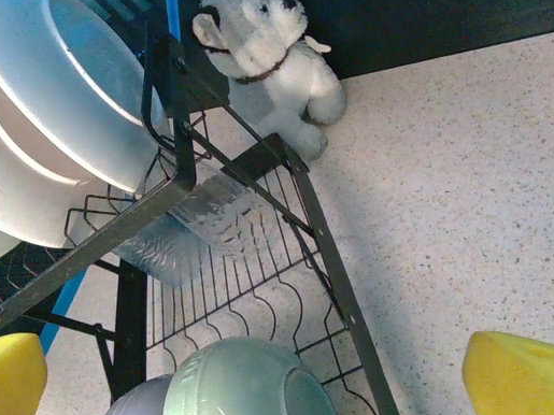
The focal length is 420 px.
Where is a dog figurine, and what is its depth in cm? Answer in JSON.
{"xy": [249, 29], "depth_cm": 44.1}
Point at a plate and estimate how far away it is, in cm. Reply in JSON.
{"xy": [53, 54], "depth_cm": 24.4}
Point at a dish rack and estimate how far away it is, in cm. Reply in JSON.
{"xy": [286, 295], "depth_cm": 44.1}
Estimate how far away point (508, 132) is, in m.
0.400
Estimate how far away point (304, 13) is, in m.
0.470
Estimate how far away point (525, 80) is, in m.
0.415
